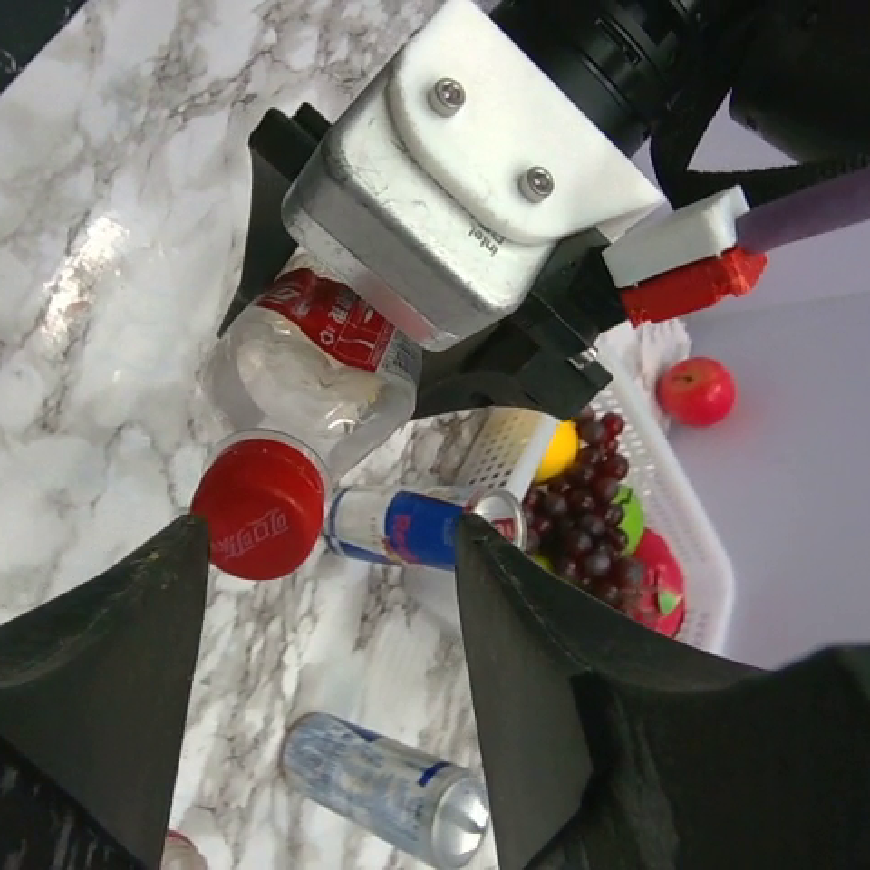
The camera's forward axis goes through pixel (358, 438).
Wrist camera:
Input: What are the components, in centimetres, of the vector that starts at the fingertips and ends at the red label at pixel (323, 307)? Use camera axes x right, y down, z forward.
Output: (-0.4, -5.8, 6.1)
